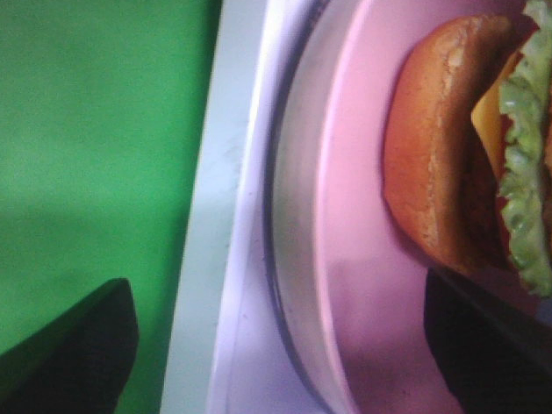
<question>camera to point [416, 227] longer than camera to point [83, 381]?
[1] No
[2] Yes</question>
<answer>[2] Yes</answer>
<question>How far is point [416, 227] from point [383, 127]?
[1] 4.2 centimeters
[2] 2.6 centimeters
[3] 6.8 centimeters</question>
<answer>[1] 4.2 centimeters</answer>
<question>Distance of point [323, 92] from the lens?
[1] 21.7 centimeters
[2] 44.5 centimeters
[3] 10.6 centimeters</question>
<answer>[3] 10.6 centimeters</answer>
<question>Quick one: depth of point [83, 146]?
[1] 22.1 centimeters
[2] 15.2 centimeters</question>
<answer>[2] 15.2 centimeters</answer>
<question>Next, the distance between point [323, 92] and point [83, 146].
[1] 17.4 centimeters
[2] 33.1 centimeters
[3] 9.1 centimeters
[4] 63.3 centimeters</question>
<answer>[3] 9.1 centimeters</answer>
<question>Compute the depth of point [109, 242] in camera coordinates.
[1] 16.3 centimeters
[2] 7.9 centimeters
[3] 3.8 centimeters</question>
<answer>[1] 16.3 centimeters</answer>
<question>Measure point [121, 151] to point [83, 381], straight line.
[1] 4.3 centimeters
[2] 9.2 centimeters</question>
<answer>[2] 9.2 centimeters</answer>
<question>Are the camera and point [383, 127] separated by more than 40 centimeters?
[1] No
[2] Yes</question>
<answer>[1] No</answer>
